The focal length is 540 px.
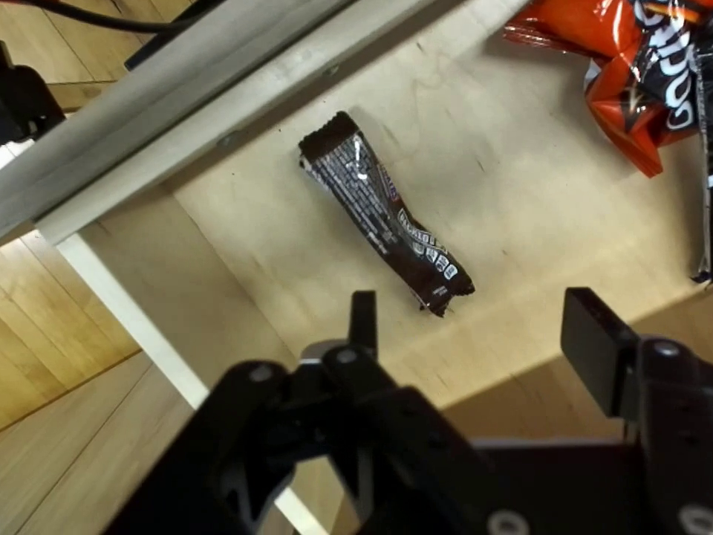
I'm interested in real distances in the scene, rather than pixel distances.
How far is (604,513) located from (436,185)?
9.38 inches

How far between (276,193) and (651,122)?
19.5cm

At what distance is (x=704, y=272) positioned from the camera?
0.959 feet

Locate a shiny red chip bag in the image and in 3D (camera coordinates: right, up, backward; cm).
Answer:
(598, 30), at (9.9, 9.7, -21.9)

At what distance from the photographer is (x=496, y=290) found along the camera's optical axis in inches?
12.71

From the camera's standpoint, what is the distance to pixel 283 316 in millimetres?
343

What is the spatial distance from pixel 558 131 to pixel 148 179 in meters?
0.204

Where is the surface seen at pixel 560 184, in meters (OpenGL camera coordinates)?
(0.112, 0.046, -0.295)

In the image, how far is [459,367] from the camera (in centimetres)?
34.6

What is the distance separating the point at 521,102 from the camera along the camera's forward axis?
0.920 feet

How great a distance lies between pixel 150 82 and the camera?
188mm

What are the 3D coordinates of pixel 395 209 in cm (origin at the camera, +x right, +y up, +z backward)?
(1.8, 2.7, -25.3)

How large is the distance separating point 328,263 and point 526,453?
9.51 inches

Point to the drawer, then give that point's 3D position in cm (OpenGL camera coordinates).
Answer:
[545,200], at (10.6, 3.8, -29.9)

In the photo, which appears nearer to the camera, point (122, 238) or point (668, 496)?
point (668, 496)

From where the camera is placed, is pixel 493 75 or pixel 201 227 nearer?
pixel 493 75

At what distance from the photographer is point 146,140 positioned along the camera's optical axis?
0.205 m

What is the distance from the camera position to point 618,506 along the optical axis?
7.9 centimetres

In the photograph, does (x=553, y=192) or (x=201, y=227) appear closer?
(x=553, y=192)
